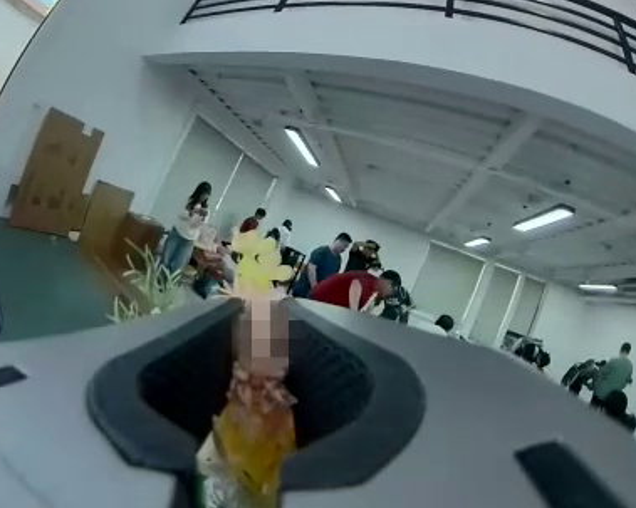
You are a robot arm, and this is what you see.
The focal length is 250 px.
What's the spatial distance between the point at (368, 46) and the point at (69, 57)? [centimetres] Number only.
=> 294
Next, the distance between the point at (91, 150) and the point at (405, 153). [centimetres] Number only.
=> 377
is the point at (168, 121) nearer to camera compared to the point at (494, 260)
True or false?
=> true
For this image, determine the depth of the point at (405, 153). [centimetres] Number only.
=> 303
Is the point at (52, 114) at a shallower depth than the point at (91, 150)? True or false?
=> true
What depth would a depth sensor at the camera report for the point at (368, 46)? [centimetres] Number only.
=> 127
